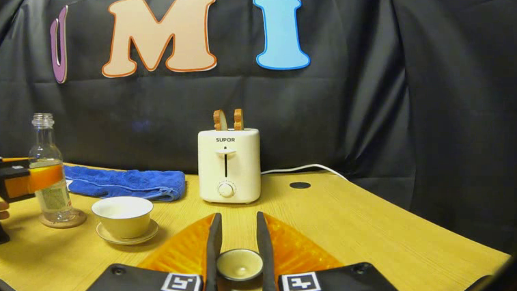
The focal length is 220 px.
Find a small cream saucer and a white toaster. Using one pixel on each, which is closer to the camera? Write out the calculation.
Small cream saucer: at (102, 232), depth ≈ 23.2 cm
White toaster: at (230, 175), depth ≈ 42.3 cm
Compare the depths: 23.2 < 42.3
Closer: small cream saucer
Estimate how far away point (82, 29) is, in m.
0.582
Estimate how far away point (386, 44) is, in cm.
57.5
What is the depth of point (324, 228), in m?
0.297
